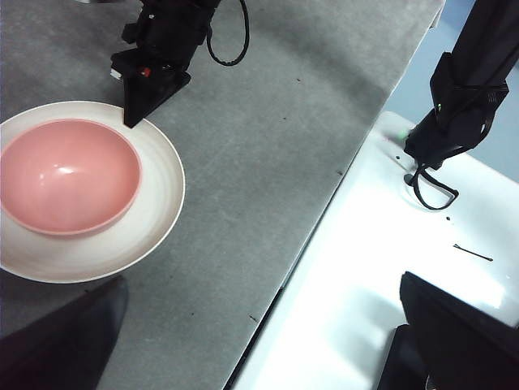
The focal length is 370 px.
Does the white plate @ column 35, row 256 lie closer than 13 centimeters to the tips of the claw? (yes/no) No
